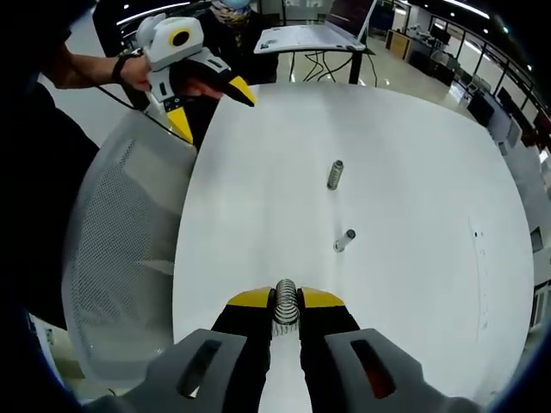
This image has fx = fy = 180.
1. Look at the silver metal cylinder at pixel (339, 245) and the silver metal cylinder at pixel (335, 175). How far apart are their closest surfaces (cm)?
8
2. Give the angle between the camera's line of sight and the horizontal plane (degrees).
64
